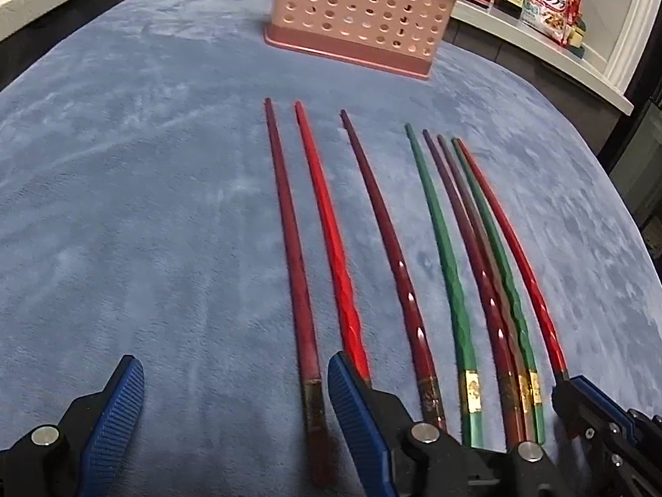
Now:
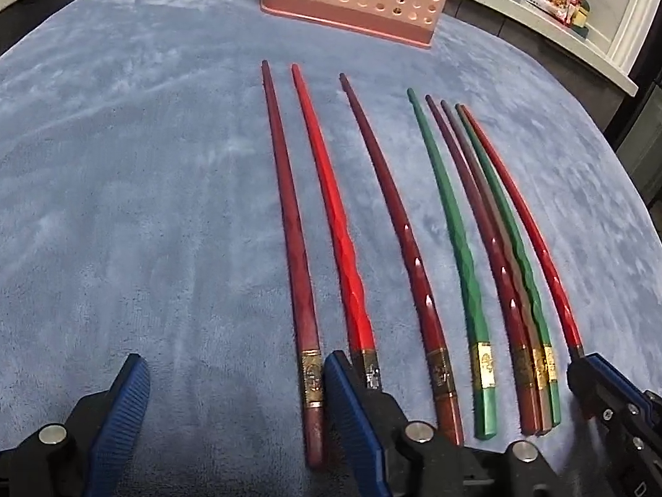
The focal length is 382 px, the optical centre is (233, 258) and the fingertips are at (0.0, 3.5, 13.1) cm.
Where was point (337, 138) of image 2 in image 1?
[338, 176]
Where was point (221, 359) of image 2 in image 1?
[231, 388]
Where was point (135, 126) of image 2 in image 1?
[148, 163]
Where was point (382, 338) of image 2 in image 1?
[377, 367]
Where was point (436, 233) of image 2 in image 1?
[429, 268]
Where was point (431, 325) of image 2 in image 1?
[422, 355]
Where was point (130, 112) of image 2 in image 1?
[142, 148]
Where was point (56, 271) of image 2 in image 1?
[76, 304]
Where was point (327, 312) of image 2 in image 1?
[327, 344]
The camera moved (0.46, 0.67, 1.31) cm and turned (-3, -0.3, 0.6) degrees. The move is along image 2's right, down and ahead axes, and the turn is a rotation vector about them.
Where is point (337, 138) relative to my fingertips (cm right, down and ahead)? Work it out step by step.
In image 1: (338, 176)
Lens distortion: too large to triangulate
Depth by eye ≈ 20.0 cm
Right of the camera ≈ 5.8 cm
Down from the camera ≈ -6.7 cm
From the fingertips = (right, down, depth) − fingertips = (5.8, -6.7, 20.0) − (0.0, 3.5, 13.1) = (5.8, -10.2, 6.9) cm
Would closing now pinch that exact spot? no
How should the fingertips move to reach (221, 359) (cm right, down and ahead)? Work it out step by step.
In image 1: (231, 388)
Lens distortion: small
With the camera's turn undone = (231, 388) rotated by (3, 0.3, -0.6) degrees = (234, 366)
Disparity in x = 234 − 221 = 13 px
Pixels from centre = 234 − 233 = 1 px
Depth = (focal length × move right − pixels from centre × move ahead) ÷ disparity = (382 × 0.46 − 1 × 1.31) ÷ 13 = (175.72 − 1.31) ÷ 13 = 174.41 ÷ 13 = 13.4 cm
Right of the camera = (x − centre x) × depth ÷ focal length = (221 − 233) × 13.4 ÷ 382 = -0.4 cm
Down from the camera = (y − centre y) × depth ÷ focal length = (359 − 258) × 13.4 ÷ 382 = 3.5 cm
From the fingertips = (right, down, depth) − fingertips = (-0.4, 3.5, 13.4) − (0.0, 3.5, 13.1) = (-0.4, 0.0, 0.3) cm
Would closing now pinch that exact spot? yes
